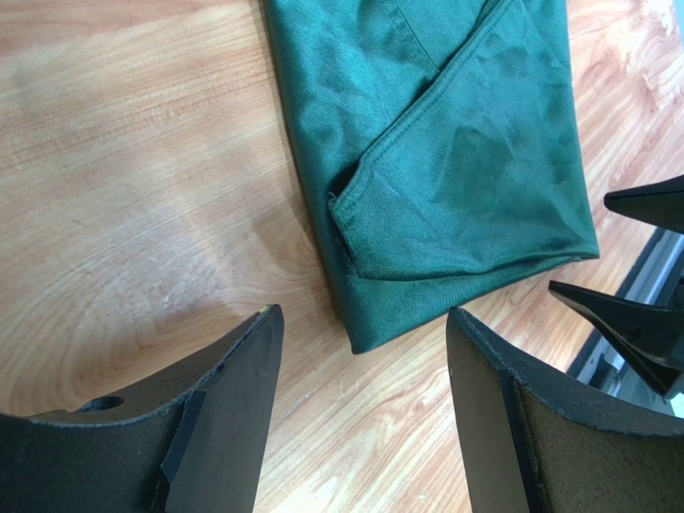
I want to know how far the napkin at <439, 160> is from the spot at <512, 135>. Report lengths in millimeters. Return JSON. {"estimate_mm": 77}
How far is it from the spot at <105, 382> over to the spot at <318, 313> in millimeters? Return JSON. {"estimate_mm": 78}
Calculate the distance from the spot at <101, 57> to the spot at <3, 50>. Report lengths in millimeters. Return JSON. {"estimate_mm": 24}
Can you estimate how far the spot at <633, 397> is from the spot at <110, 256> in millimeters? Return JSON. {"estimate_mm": 386}
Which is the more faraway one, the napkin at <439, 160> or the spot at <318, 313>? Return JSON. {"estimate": "napkin at <439, 160>"}
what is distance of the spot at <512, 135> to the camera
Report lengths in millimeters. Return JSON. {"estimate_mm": 281}
